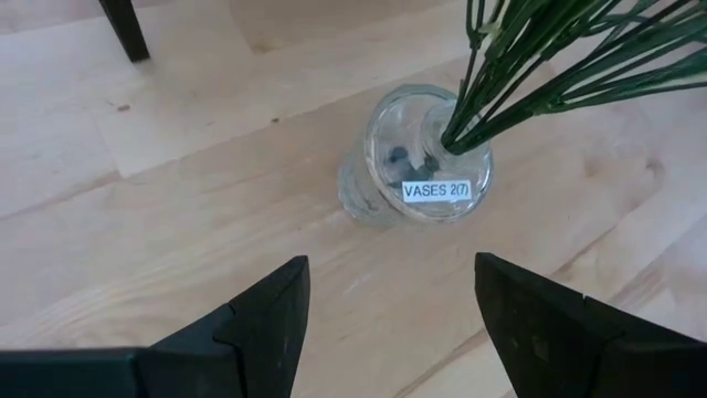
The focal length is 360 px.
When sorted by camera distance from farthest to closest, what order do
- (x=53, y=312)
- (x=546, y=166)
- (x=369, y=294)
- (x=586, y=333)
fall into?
1. (x=546, y=166)
2. (x=369, y=294)
3. (x=53, y=312)
4. (x=586, y=333)

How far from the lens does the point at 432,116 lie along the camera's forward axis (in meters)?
0.159

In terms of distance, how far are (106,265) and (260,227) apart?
7.9 cm

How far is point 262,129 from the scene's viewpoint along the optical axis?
8.64 inches

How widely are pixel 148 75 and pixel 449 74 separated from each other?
0.206 meters

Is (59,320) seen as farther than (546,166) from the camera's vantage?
No

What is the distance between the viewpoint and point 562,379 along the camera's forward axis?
68 millimetres

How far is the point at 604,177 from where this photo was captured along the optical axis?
31.9 cm

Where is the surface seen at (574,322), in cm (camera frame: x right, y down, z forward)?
(3.9, 2.1, 6.4)

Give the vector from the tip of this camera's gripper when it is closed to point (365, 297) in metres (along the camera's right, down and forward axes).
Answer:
(-0.005, 0.040, 0.115)

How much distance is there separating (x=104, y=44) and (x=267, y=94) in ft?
0.298

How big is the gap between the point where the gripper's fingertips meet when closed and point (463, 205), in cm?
7.3

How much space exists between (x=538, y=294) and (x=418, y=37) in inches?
9.65

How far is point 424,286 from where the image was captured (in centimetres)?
24.0

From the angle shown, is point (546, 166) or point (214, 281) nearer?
point (214, 281)

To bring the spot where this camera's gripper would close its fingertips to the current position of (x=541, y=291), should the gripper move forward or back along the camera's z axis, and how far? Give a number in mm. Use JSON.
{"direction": "back", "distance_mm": 33}

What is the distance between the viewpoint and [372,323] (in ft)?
0.735

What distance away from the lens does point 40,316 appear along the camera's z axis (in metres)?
0.169

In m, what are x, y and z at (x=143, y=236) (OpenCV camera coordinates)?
(-0.113, 0.017, 0.189)

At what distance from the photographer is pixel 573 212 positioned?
0.298m

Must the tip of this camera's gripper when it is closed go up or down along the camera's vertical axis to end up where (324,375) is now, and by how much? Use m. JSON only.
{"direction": "down", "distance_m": 0.082}

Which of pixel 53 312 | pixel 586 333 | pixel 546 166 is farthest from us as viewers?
pixel 546 166

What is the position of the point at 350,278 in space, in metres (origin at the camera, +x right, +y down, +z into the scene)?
(-0.004, 0.047, 0.224)

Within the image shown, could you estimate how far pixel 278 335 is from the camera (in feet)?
0.254

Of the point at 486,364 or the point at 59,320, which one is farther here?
the point at 486,364

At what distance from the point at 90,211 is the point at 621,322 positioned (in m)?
0.220

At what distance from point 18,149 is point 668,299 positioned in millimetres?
489
